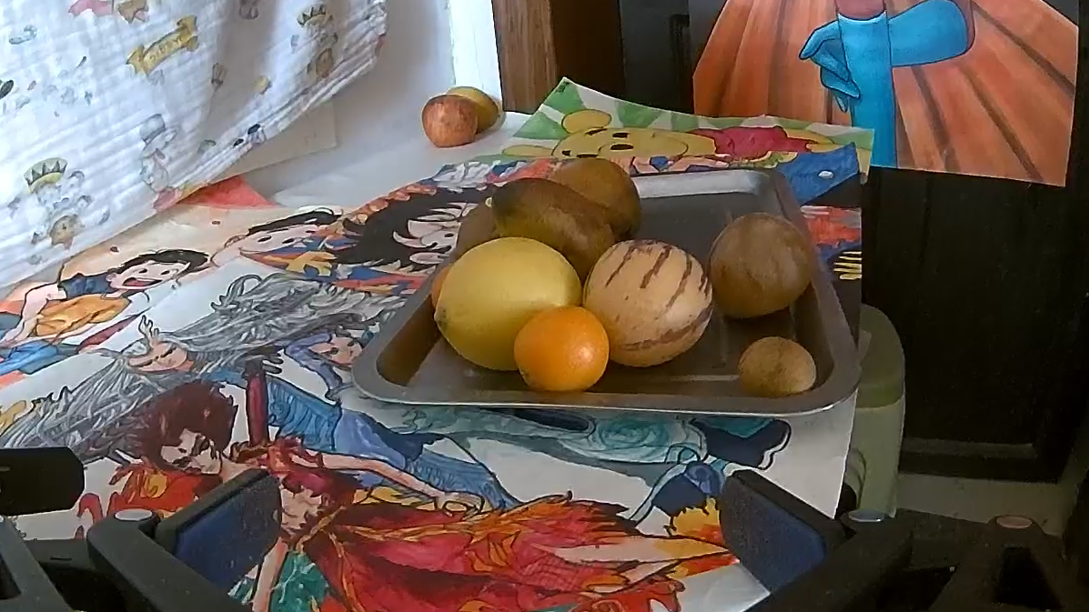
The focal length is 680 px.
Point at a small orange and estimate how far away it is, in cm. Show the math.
Location: (560, 352)
Opposite edges: (514, 349), (609, 349)
Size in the image = 609 - 514 = 95 px
Actual size: about 3.4 cm
Distance from the camera = focal length * actual size / size in the image = 680 * 3.4 / 95 = 24.3 cm
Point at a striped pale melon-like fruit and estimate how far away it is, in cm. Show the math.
Location: (651, 295)
Opposite edges: (621, 244), (679, 355)
Size in the image = sqrt((679 - 621)^2 + (355 - 244)^2) = 125 px
Actual size: about 4.9 cm
Distance from the camera = focal length * actual size / size in the image = 680 * 4.9 / 125 = 26.7 cm
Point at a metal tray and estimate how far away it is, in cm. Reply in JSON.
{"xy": [408, 365], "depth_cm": 29.6}
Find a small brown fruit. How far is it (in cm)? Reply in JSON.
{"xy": [777, 368], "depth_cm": 22.4}
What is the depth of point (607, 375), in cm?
27.0
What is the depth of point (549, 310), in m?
0.25
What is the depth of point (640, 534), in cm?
18.5
